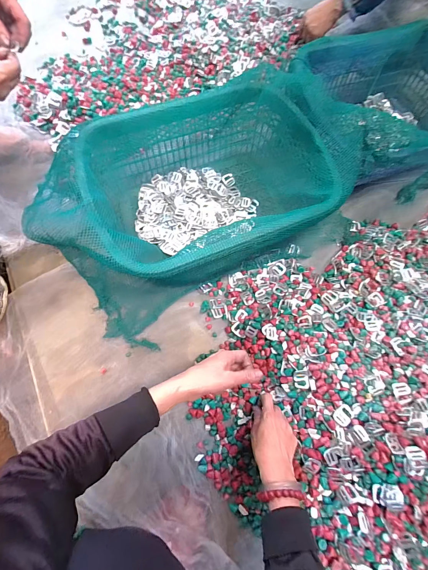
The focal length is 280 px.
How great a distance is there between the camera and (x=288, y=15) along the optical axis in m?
0.936

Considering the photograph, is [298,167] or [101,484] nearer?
[101,484]

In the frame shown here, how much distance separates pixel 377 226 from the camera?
0.662 metres

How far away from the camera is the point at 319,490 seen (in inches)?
18.79

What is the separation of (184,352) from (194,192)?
0.357 meters

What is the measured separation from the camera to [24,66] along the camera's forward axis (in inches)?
31.63

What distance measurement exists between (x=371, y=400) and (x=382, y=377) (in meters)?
0.047

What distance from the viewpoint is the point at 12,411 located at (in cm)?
52.2

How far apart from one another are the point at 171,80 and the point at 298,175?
0.511 m

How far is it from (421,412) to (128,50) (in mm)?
1185

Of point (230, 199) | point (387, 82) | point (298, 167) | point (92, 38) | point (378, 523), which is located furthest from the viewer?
point (92, 38)

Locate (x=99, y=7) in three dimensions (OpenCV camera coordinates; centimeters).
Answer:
(-38.5, -93.7, 93.7)

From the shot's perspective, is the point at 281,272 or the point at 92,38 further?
the point at 92,38

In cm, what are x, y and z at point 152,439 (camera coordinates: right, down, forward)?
(-10.7, 27.0, 48.5)

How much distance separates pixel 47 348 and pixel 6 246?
0.682 ft

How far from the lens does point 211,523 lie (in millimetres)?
442

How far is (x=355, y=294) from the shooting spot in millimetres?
573

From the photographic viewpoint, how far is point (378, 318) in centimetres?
54.4

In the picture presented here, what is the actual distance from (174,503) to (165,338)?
0.877 feet

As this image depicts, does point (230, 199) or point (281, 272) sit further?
point (230, 199)

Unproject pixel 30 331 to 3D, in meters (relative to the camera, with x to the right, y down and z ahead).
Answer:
(-0.358, 0.090, 0.543)

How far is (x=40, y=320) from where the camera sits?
0.550 m

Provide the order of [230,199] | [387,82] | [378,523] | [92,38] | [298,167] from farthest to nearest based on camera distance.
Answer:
[92,38] → [387,82] → [230,199] → [298,167] → [378,523]
